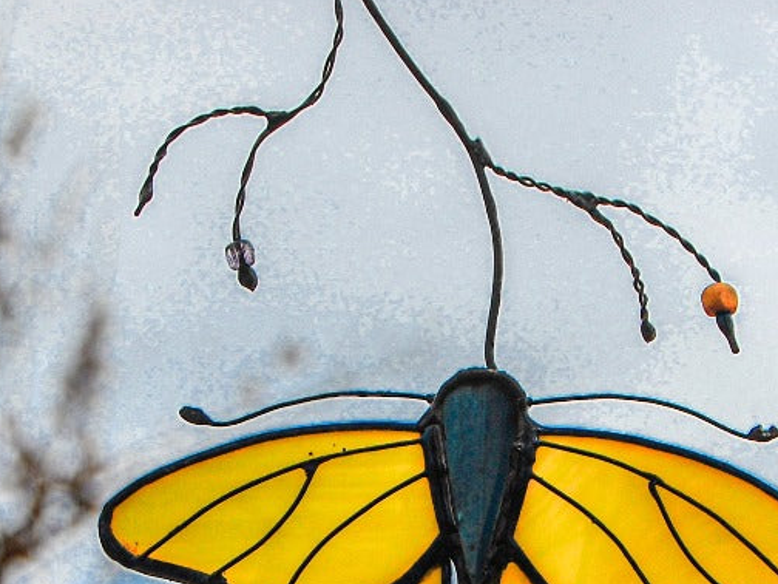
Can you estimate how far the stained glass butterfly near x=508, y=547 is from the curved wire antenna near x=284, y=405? Around 61 millimetres
